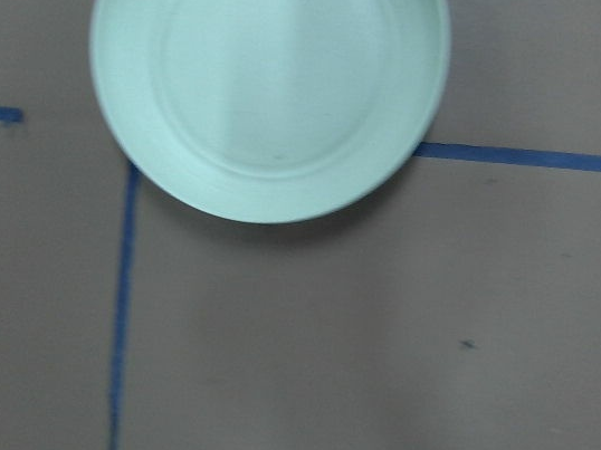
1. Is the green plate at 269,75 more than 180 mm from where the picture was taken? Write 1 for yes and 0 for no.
1
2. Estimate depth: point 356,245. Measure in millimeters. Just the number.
349
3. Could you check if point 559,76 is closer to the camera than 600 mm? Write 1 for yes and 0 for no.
1
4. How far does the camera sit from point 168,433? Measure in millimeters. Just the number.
369
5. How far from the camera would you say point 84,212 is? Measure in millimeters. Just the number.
375
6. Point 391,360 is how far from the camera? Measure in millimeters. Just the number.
346
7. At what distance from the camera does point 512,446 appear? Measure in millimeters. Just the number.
336
